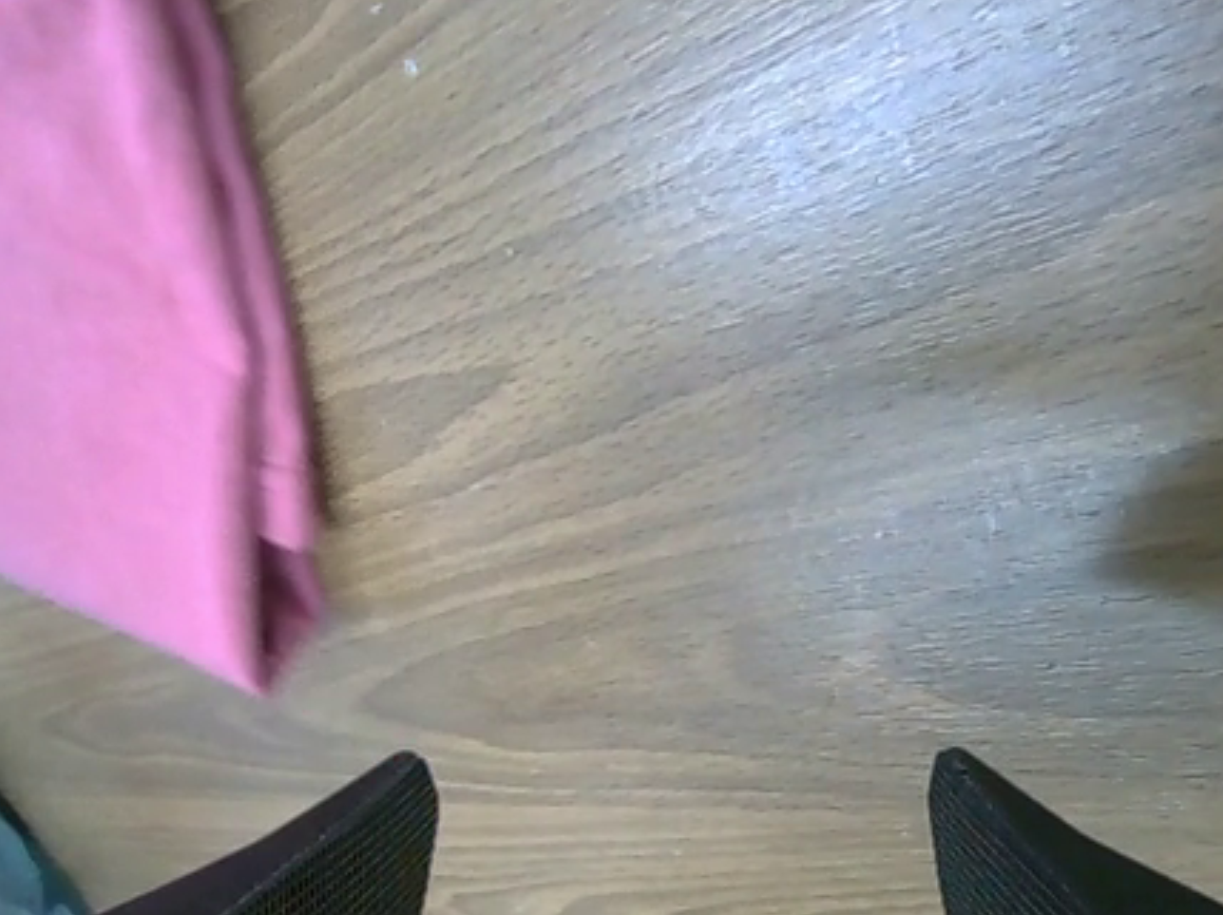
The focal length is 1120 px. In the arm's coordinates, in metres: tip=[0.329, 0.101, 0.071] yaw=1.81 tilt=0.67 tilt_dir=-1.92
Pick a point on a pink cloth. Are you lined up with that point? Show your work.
Pink cloth: pixel (49, 363)
Spot straight below the gripper: (870, 595)
Error right in the picture ≈ -0.207 m
Error up in the picture ≈ 0.015 m
Picture right, in the arm's axes = (cos(yaw), sin(yaw)) = (cos(1.81), sin(1.81)) = (-0.237, 0.972)
Picture up, in the arm's axes = (-sin(yaw), cos(yaw)) = (-0.972, -0.237)
Move = error right · picture right + error up · picture up = -0.207 · (-0.237, 0.972) + 0.015 · (-0.972, -0.237) = (0.034, -0.205) m
Target = tip + move = (0.329, 0.101) + (0.034, -0.205) = (0.363, -0.104) m
Length of the move = √(0.034² + (-0.205)²) = 0.208 m
Lined up (within 0.02 m)? 0.208 ≥ 0.02, so no
